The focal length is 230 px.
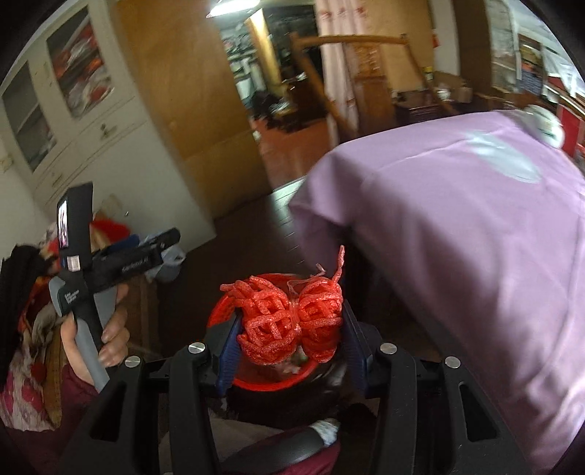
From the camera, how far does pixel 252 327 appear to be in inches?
3.82

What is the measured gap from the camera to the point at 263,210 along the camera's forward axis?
4.881 feet

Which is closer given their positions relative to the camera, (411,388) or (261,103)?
(411,388)

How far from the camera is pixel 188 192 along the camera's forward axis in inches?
43.92

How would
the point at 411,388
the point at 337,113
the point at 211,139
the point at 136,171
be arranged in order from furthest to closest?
the point at 211,139
the point at 136,171
the point at 337,113
the point at 411,388

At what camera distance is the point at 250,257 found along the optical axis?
4.032 feet

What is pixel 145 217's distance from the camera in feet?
3.48

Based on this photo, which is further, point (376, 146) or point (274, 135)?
point (274, 135)

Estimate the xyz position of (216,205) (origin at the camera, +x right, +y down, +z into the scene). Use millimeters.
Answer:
(-587, -332, 1615)

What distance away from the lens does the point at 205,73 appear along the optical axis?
38.77 inches

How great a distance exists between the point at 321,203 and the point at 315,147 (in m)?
2.27

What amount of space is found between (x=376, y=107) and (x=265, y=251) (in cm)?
90.5

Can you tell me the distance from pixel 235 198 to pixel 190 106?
787 mm

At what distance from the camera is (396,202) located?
7.98 inches

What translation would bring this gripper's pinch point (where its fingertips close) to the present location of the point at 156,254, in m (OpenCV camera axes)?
(-0.131, -0.031, 0.055)

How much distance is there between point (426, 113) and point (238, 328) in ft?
6.57

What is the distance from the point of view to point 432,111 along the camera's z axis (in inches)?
53.15

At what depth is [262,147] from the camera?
2571 millimetres

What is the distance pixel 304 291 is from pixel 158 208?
49.34 inches

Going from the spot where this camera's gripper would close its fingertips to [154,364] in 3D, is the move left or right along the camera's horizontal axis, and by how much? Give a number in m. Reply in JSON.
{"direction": "left", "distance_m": 0.055}

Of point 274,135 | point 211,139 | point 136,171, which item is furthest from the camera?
point 274,135

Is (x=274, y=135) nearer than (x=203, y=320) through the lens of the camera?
No

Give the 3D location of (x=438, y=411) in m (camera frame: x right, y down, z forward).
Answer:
(0.047, 0.053, 0.047)

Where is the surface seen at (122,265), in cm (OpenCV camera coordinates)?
(-15.7, 1.5, 16.2)

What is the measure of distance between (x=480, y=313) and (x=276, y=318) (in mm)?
157

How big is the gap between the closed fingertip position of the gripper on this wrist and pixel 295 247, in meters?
1.08

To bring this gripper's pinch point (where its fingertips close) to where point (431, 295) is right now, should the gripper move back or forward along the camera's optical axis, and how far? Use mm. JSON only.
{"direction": "forward", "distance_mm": 46}
